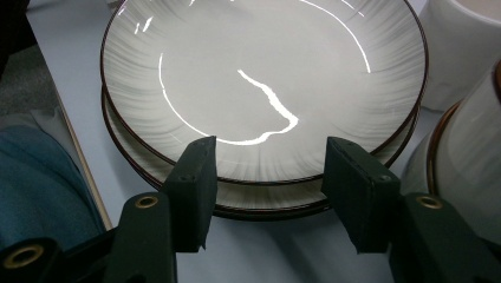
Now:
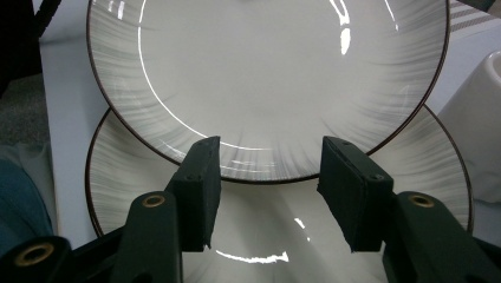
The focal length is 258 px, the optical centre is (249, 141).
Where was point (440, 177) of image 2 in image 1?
[401, 91]
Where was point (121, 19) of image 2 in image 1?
out of view
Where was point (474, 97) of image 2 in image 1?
[432, 17]
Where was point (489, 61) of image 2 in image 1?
out of view
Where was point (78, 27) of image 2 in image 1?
out of view
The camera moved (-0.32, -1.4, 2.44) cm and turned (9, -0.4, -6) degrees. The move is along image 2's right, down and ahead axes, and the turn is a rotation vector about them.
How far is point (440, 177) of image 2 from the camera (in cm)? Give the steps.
In image 1: (401, 91)
Lens distortion: small
Corrected for the turn = (401, 91) rotated by (-9, 0.4, 6) degrees = (404, 148)
Disparity in x = 404 − 440 = -36 px
Pixels from centre = 404 − 249 = 155 px
Depth = (focal length × move right − pixels from centre × move ahead) / disparity = (258 × (-0.32) − 155 × 2.44) / (-36) = (-82.56 − 378.2) / (-36) = -460.76 / (-36) = 12.8 cm
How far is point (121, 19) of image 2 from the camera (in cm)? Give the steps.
In image 1: out of view, so can't triangulate
Depth by eye ≈ 14.3 cm
